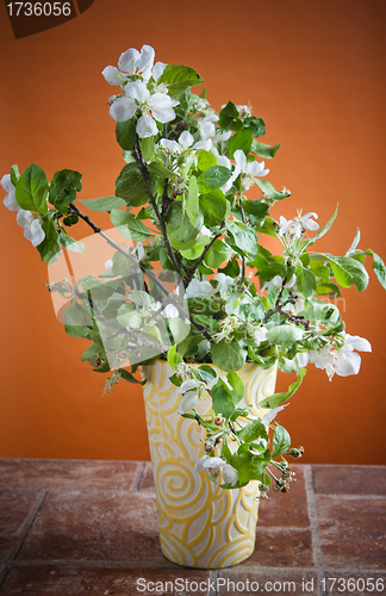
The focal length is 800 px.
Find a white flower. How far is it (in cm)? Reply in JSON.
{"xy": [145, 106], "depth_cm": 57.6}
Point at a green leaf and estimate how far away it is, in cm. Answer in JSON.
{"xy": [32, 190], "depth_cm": 62.7}
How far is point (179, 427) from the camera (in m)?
0.744
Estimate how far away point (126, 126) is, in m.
0.580
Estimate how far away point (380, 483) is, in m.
0.970
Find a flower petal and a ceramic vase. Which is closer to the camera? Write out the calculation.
Flower petal: pixel (145, 61), depth ≈ 57.0 cm
Ceramic vase: pixel (191, 491), depth ≈ 75.3 cm
Comparison: 57.0 < 75.3
Answer: flower petal
